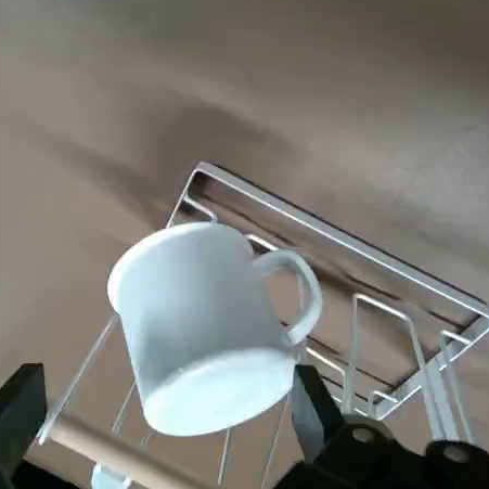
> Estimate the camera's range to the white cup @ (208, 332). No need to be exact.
16 cm
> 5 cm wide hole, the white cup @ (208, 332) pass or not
no
